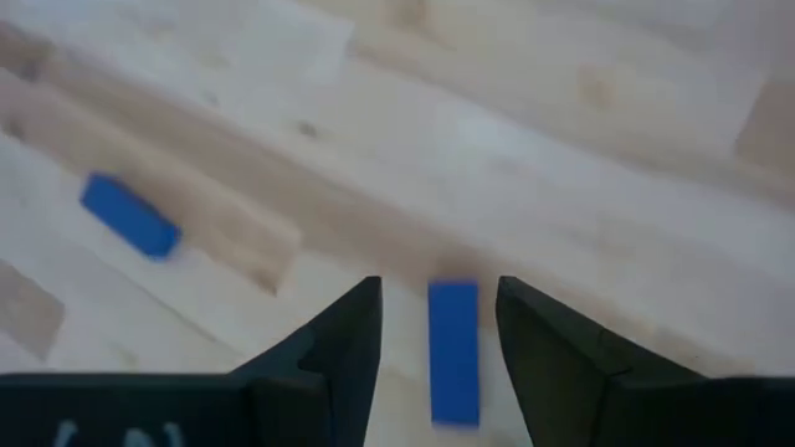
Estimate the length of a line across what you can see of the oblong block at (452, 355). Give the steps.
Physical size ≈ 2.5 cm
Endpoints: (429, 355), (478, 355)
Size in the image = 478 - 429 = 49 px
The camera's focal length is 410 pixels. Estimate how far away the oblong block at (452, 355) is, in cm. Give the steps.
Distance from the camera = focal length * physical size / size in the image = 410 * 2.5 / 49 = 20.9 cm
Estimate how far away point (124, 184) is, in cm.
28.6
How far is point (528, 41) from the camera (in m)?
0.218
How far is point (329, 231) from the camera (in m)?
0.242
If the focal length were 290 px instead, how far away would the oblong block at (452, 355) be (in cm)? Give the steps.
Distance from the camera = focal length * physical size / size in the image = 290 * 2.5 / 49 = 14.8 cm
